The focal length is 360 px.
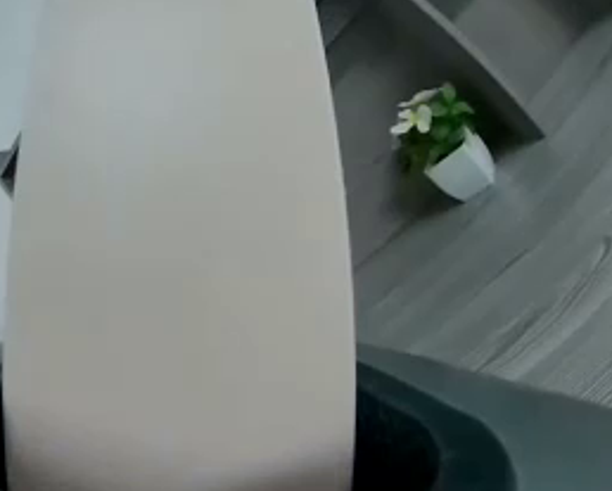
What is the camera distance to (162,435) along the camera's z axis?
0.07m

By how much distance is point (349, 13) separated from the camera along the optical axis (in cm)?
47.5

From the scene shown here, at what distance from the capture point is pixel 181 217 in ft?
0.24

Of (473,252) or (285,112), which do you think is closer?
(285,112)

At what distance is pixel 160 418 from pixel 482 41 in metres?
0.61

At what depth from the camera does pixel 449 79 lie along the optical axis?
1.648 ft

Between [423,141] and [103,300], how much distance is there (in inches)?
16.98

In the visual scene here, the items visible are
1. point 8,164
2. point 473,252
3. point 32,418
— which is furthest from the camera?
point 8,164

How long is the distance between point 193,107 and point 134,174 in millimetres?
21

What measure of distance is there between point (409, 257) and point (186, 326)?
472 mm

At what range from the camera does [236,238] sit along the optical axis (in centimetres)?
7.4

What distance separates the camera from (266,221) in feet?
0.25

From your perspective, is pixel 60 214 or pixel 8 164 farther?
pixel 8 164

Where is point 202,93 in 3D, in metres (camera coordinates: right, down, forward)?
(-0.022, -0.035, 0.075)

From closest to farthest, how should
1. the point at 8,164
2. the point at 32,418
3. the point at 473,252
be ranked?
the point at 32,418 < the point at 473,252 < the point at 8,164

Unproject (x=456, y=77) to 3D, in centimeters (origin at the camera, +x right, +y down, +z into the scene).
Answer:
(22.5, -22.3, 48.5)

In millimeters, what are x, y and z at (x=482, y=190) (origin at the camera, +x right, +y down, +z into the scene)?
(229, -62, 471)

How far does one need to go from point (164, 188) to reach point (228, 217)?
0.050 feet

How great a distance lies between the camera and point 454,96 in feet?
1.39

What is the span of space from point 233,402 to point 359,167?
0.53 meters

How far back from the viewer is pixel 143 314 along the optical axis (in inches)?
2.70

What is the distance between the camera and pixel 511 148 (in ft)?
1.55

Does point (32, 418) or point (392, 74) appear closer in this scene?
point (32, 418)
